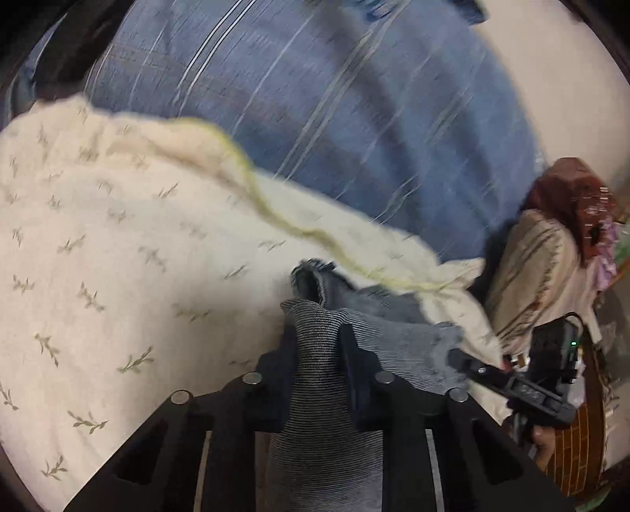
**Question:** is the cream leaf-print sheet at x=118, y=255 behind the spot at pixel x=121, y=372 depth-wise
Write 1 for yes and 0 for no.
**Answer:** 1

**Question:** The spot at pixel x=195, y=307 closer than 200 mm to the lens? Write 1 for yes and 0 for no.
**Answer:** 1

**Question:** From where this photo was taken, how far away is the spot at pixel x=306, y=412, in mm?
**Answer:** 92 mm

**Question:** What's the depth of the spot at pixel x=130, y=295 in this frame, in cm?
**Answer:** 11.9 cm

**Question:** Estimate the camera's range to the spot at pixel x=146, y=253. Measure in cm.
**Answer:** 13.9 cm

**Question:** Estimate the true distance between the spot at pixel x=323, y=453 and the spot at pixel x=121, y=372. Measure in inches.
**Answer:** 4.5 in

